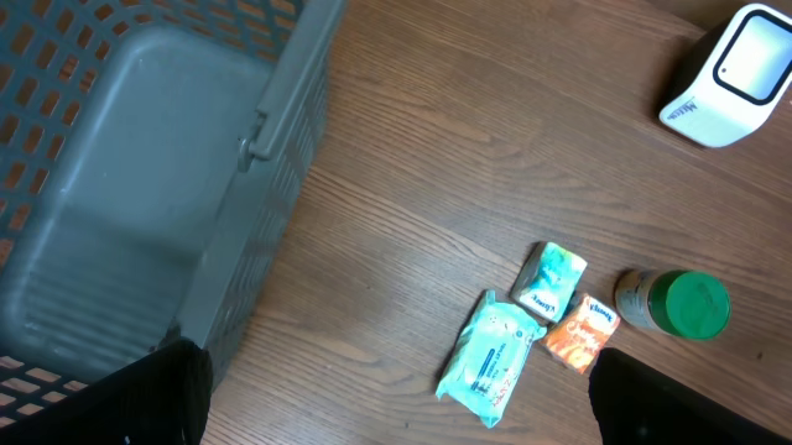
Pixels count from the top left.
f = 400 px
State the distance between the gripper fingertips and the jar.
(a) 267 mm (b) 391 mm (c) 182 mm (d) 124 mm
(b) 391 mm
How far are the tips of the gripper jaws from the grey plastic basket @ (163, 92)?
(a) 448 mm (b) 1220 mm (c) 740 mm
(a) 448 mm
